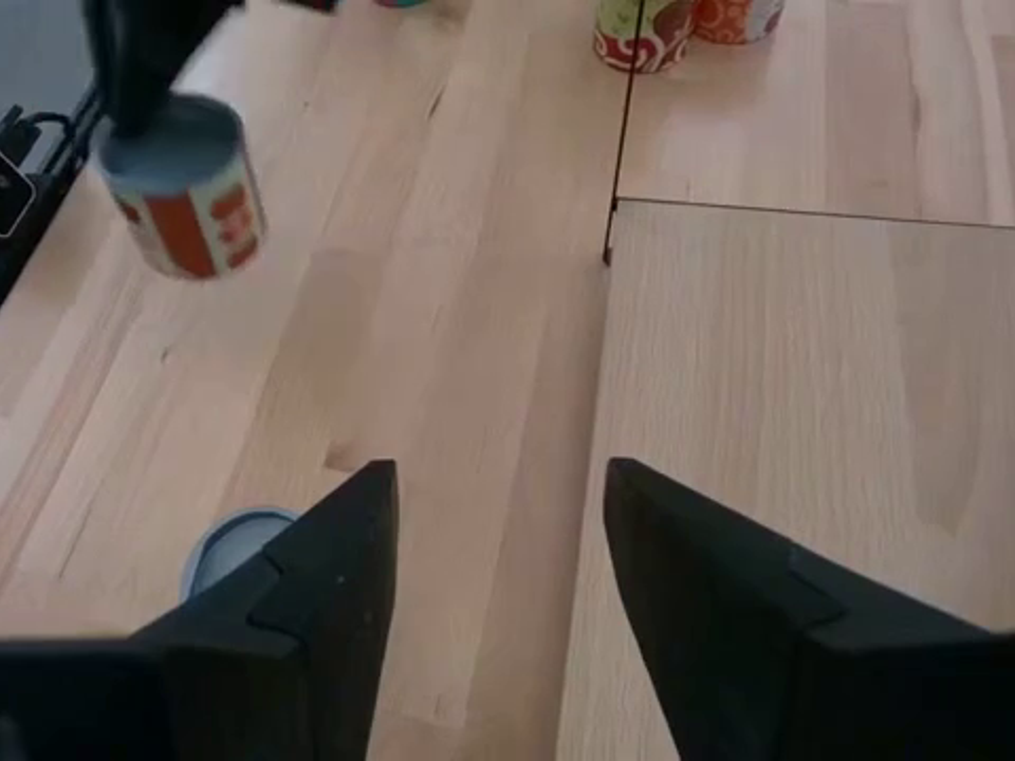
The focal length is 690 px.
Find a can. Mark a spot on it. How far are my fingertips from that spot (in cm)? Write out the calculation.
Where the fingertips would meet: pixel (512, 497), depth: about 10.9 cm
Can: pixel (178, 172), depth: about 27.2 cm
Forward = object depth - fingertip depth = 27.2 - 10.9 = 16.3 cm
Right of the fingertips: about -11.7 cm
Down from the fingertips: about -10.1 cm
Straight-line distance = sqrt(forward^2 + right^2 + down^2) = sqrt(16.3^2 + (-11.7)^2 + (-10.1)^2) = 22.5 cm
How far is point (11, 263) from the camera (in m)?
0.424
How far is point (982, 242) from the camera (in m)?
0.300
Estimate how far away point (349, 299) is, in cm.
38.4
